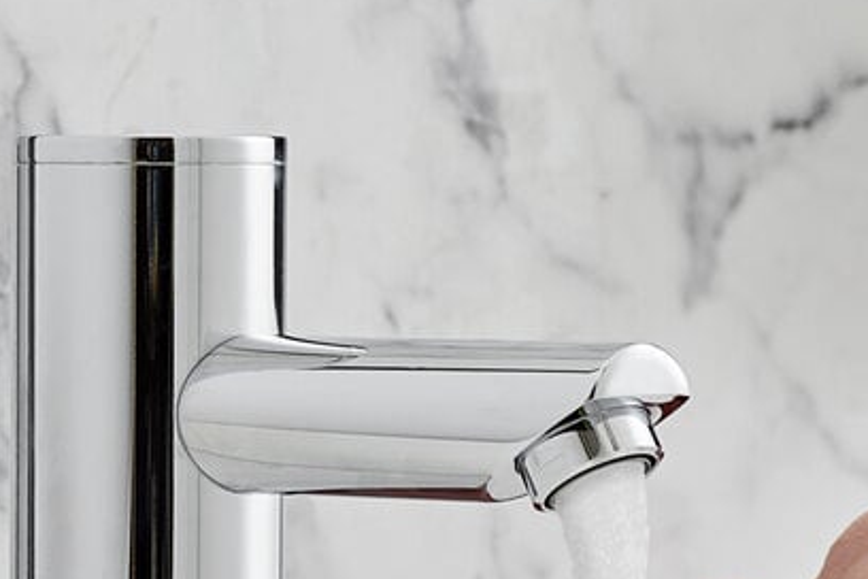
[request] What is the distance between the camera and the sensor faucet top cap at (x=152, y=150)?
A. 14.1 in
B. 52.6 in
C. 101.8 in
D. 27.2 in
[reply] D. 27.2 in
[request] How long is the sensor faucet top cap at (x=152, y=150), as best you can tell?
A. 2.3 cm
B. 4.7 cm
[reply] B. 4.7 cm
